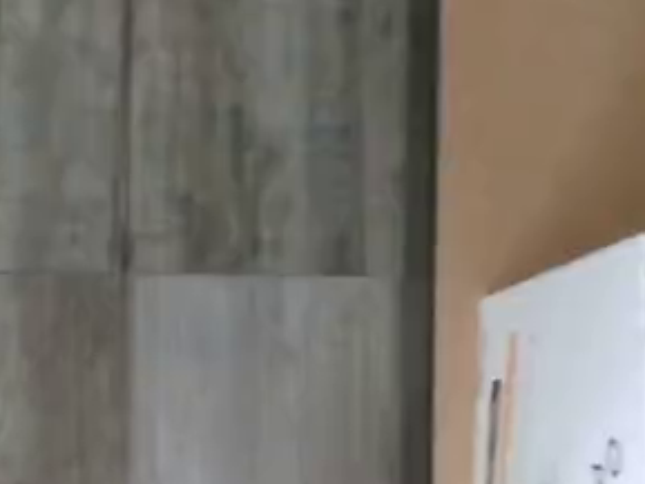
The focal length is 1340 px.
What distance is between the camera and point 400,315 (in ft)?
1.591

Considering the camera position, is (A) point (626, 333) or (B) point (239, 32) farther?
(B) point (239, 32)

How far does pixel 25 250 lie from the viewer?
47.9 centimetres

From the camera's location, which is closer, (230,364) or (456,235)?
(456,235)

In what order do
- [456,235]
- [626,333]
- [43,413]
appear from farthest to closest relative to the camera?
[43,413], [456,235], [626,333]

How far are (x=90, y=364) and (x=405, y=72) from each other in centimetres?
15.6

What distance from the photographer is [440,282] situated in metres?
0.417

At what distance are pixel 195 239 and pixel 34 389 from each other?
77 mm

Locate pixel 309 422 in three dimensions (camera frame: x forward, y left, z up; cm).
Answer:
(47.9, 0.5, -6.4)

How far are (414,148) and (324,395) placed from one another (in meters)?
0.095

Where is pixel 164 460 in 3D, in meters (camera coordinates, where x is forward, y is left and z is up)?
(0.474, 0.055, -0.076)

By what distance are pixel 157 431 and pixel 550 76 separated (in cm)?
18.3

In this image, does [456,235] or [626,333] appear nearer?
[626,333]

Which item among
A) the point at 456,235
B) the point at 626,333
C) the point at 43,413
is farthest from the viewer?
the point at 43,413

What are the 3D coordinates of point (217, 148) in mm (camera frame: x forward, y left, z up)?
(488, 38, 34)

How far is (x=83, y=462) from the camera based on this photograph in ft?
1.548

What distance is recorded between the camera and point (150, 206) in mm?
484

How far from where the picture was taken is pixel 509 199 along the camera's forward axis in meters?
0.417

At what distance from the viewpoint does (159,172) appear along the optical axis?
486 mm

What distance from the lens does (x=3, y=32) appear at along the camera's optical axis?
0.488 metres

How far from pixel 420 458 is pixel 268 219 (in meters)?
0.100

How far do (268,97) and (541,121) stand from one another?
11.4 centimetres

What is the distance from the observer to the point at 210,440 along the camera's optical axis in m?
0.476
